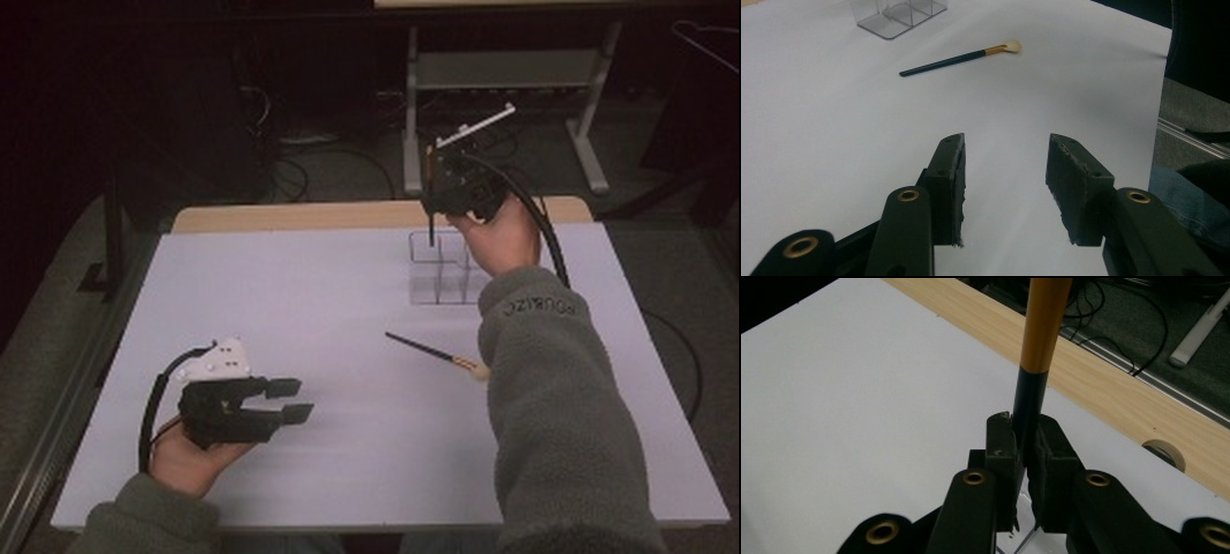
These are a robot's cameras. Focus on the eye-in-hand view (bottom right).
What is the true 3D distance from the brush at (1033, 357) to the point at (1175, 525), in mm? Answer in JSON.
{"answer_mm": 266}
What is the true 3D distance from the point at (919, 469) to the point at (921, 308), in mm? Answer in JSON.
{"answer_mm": 255}
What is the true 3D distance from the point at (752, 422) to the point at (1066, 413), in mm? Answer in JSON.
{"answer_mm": 380}
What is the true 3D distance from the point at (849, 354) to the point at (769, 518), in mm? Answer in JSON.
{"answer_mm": 218}
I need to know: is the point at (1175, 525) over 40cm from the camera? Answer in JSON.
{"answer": false}
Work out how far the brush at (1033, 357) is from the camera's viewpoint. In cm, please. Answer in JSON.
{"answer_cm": 7.2}
